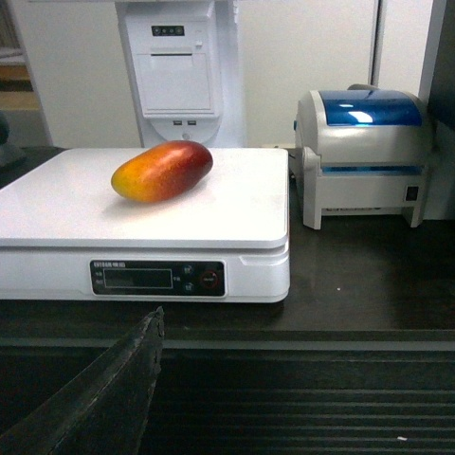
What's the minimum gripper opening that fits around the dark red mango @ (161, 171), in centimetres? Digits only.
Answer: 5.7
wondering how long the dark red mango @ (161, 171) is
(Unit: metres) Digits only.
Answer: 0.117
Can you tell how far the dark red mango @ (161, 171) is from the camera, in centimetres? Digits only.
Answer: 40.7
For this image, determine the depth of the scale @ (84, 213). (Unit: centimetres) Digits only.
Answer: 40.9
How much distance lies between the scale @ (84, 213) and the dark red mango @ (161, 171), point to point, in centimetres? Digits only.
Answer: 9.4
